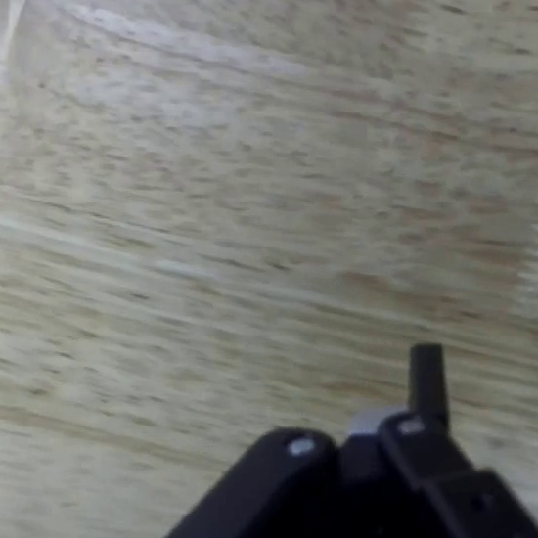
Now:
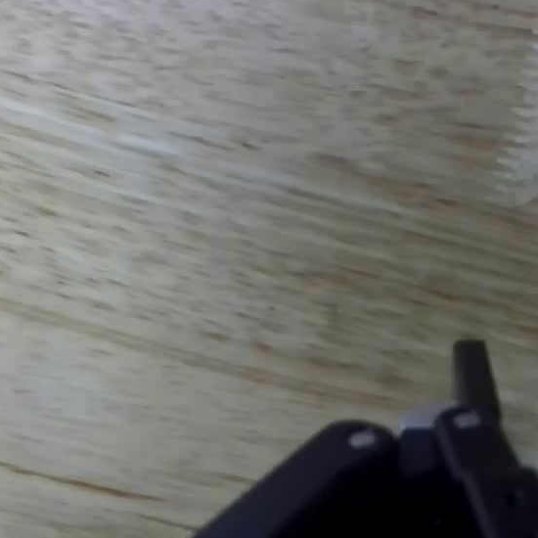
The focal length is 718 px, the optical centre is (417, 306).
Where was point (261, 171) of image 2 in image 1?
[292, 290]
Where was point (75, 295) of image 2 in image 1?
[117, 412]
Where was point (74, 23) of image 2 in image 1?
[111, 156]
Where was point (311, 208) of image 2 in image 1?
[341, 324]
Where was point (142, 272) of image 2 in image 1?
[180, 389]
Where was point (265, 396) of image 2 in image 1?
hidden
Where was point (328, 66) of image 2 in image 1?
[354, 189]
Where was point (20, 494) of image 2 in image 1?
out of view
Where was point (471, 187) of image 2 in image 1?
[494, 300]
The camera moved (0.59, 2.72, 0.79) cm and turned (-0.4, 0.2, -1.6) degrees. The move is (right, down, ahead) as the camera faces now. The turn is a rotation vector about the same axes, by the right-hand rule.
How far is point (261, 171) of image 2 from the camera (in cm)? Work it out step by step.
In image 1: (292, 290)
Lens distortion: small
Without the rotation = (292, 290) rotated by (0.4, -0.2, 1.6) degrees = (290, 281)
Disparity in y = 281 - 171 = 110 px
Pixels from centre = 281 - 306 = -25 px
Depth = (focal length · move down - pixels from centre · move ahead) / disparity = (718 · 2.72 - (-25) · 0.79) / 110 = (1952.96 - (-19.75)) / 110 = 1972.71 / 110 = 17.9 cm
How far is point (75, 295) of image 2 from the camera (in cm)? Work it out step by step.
In image 1: (117, 412)
Lens distortion: small
Without the rotation = (117, 412) rotated by (0.4, -0.2, 1.6) degrees = (112, 399)
Disparity in y = 399 - 295 = 104 px
Pixels from centre = 399 - 306 = 93 px
Depth = (focal length · move down - pixels from centre · move ahead) / disparity = (718 · 2.72 - 93 · 0.79) / 104 = (1952.96 - 73.47) / 104 = 1879.49 / 104 = 18.1 cm
